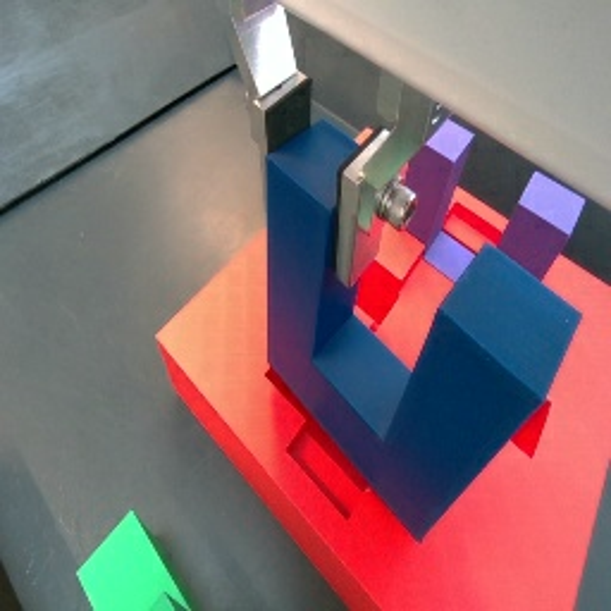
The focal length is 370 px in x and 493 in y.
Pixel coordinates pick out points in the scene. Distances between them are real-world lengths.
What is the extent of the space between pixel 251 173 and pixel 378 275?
177 mm

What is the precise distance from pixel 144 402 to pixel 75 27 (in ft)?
1.005

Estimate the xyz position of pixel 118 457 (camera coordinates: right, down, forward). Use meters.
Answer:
(-0.119, 0.075, 0.244)

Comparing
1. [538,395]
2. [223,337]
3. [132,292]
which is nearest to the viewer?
[538,395]

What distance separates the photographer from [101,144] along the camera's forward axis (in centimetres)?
38.0

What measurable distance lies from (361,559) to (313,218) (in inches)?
4.86

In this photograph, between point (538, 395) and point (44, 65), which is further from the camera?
point (44, 65)

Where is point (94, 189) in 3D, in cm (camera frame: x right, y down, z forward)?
(-19.9, -8.4, 35.9)

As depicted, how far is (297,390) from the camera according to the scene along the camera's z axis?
18.6cm

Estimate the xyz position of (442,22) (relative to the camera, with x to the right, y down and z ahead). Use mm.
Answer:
(26, -39, 68)

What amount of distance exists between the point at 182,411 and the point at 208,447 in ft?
0.093

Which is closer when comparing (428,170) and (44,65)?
(428,170)

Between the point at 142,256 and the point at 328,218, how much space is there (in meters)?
0.250

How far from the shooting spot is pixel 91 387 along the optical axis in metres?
0.266

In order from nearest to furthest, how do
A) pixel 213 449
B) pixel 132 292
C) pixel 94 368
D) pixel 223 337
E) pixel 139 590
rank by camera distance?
1. pixel 139 590
2. pixel 223 337
3. pixel 213 449
4. pixel 94 368
5. pixel 132 292

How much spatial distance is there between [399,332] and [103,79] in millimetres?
357

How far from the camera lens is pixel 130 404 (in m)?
0.261

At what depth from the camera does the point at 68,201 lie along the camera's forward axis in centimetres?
35.0

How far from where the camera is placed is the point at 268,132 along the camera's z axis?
0.129 metres

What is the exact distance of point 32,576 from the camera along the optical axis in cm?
21.1

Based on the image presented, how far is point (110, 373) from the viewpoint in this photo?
0.271 m

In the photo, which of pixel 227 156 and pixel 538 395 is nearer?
pixel 538 395

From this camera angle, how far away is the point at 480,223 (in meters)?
0.288
